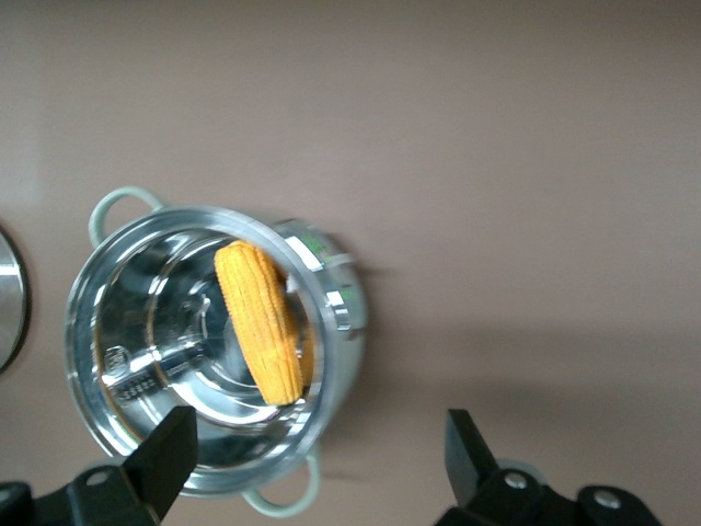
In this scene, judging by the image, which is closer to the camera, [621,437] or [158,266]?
[158,266]

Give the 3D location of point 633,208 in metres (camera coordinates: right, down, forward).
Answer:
(0.271, -0.054, 0.407)

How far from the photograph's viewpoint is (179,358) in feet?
1.331

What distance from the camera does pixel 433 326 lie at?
442 millimetres

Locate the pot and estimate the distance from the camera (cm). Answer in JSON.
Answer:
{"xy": [82, 330], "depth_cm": 33.8}

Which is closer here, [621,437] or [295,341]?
[295,341]

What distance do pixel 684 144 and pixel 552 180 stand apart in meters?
0.122

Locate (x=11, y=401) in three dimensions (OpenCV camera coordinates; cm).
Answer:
(-43.1, 17.3, 53.0)

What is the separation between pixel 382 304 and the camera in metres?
0.449

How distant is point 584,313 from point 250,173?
0.377 m

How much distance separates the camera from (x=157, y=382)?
0.383 m

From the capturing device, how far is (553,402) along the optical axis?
42.5 centimetres

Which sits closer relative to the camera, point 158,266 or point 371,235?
point 158,266

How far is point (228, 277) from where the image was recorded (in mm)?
362

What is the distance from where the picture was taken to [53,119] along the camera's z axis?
1.660ft

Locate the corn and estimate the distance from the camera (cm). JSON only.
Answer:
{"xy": [260, 322], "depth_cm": 36.4}

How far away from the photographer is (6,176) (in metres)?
0.519

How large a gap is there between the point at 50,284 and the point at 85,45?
0.948 feet

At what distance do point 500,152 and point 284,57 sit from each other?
251 millimetres
